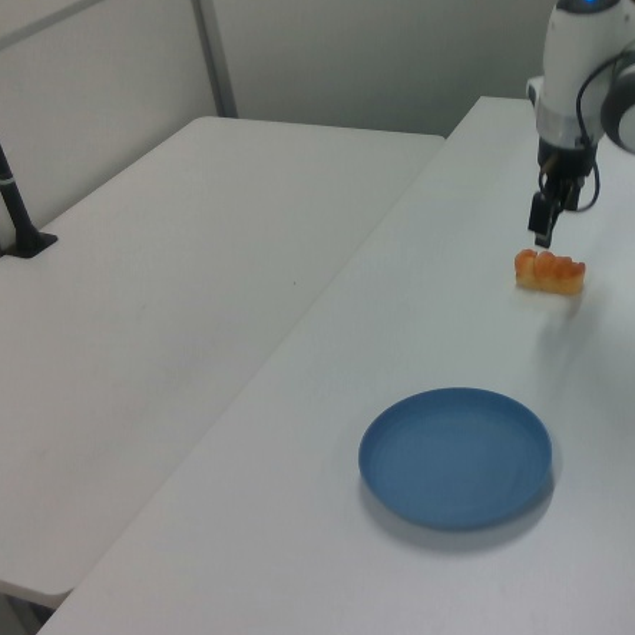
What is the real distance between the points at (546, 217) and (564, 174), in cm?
5.9
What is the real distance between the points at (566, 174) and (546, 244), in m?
0.116
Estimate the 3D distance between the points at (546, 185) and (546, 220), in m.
0.045
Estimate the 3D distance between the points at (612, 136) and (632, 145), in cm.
2.8
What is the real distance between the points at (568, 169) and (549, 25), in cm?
18.9
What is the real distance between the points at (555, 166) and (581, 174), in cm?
3.6
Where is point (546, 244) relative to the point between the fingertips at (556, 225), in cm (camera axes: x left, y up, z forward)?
1.9, -3.0, -3.6
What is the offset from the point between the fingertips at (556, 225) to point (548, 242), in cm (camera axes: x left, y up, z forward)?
1.7, -2.8, -3.9
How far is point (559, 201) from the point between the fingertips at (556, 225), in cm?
7.4
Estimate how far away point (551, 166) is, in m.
1.115
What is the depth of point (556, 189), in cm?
113.2
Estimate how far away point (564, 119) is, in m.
1.045
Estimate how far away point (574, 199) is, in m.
1.241
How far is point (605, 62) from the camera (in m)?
0.988
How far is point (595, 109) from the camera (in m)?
1.036
